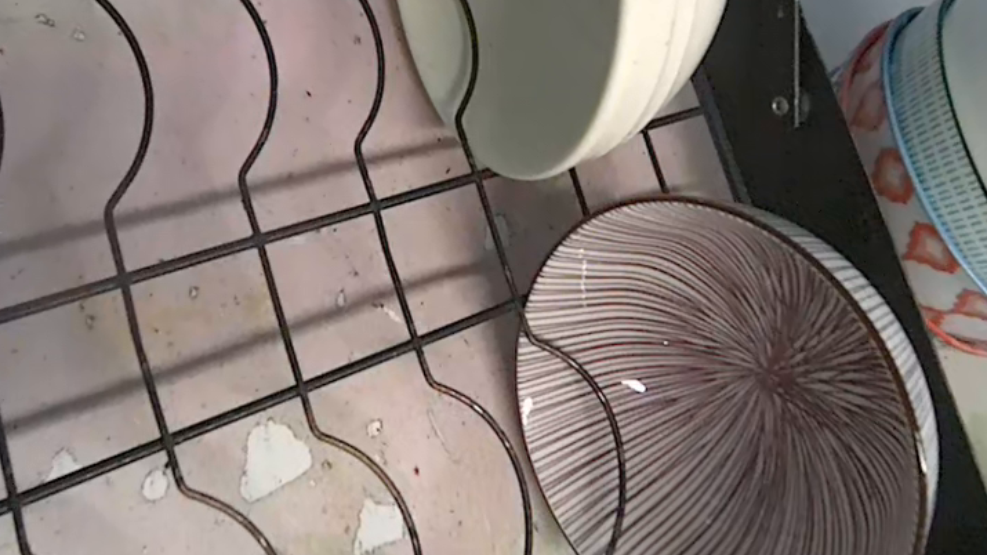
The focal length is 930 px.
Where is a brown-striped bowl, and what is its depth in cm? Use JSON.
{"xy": [722, 425], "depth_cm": 26.7}
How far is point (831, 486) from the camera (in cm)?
25.1
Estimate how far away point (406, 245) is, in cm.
28.2
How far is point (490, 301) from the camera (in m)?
0.291
